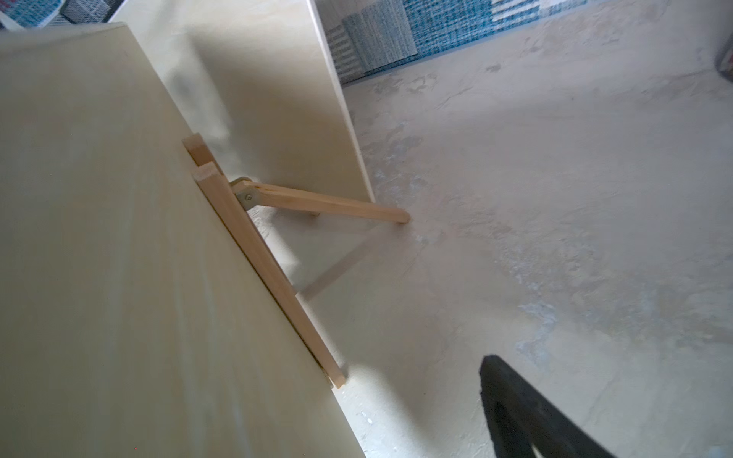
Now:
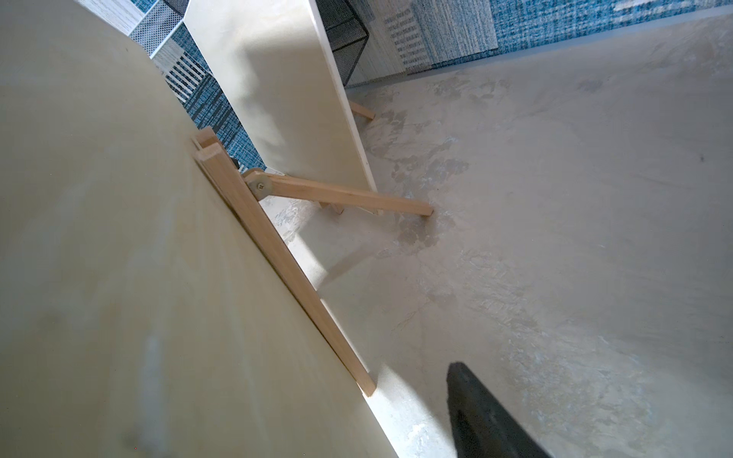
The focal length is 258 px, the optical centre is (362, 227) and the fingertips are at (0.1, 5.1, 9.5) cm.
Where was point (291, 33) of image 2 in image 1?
[282, 30]
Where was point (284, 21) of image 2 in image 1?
[273, 19]
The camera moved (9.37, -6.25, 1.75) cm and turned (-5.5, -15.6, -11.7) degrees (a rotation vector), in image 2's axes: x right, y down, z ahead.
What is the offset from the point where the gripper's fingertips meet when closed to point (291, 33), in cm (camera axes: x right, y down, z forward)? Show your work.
In image 1: (282, 30)
Lens distortion: small
With the camera's turn undone = (282, 30) rotated by (5.5, 15.6, 11.7) degrees = (397, -12)
Disparity in x = 397 - 291 = 106 px
Pixels from centre = 397 - 362 = 35 px
Depth = (focal length · move right - pixels from centre · move ahead) / disparity = (258 · 9.37 - 35 · 1.75) / 106 = (2417.46 - 61.25) / 106 = 2356.21 / 106 = 22.2 cm
Right of the camera ≈ -6.1 cm
Down from the camera ≈ -15.6 cm
Offset = (right, down, depth) - fingertips = (-6.1, -15.6, 22.2) - (0.1, 5.1, 9.5) = (-6.2, -20.7, 12.7) cm
Is that point where the fingertips would close? no
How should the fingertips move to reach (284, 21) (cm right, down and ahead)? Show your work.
In image 1: (273, 19)
Lens distortion: small
With the camera's turn undone = (273, 19) rotated by (5.5, 15.6, 11.7) degrees = (390, -25)
Disparity in x = 390 - 284 = 106 px
Pixels from centre = 390 - 362 = 28 px
Depth = (focal length · move right - pixels from centre · move ahead) / disparity = (258 · 9.37 - 28 · 1.75) / 106 = (2417.46 - 49) / 106 = 2368.46 / 106 = 22.3 cm
Right of the camera ≈ -6.8 cm
Down from the camera ≈ -16.6 cm
Offset = (right, down, depth) - fingertips = (-6.8, -16.6, 22.3) - (0.1, 5.1, 9.5) = (-6.9, -21.7, 12.8) cm
Is that point where the fingertips would close? no
